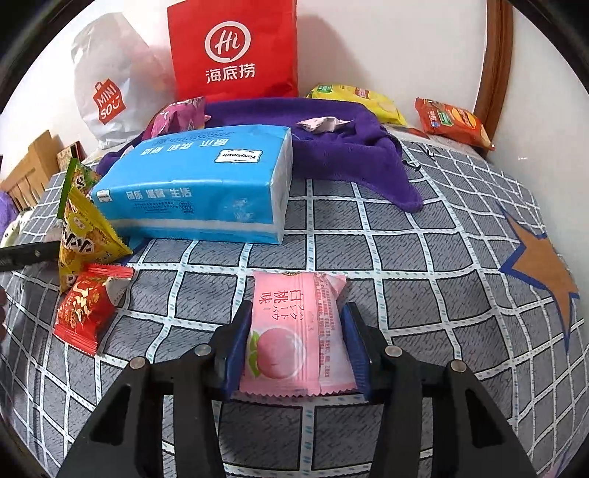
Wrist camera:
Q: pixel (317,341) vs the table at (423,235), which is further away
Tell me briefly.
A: Probably the table at (423,235).
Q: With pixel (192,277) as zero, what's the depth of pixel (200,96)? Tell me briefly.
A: Roughly 19.1 centimetres.
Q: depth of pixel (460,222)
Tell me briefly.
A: The camera is 16.9 centimetres from pixel (460,222).
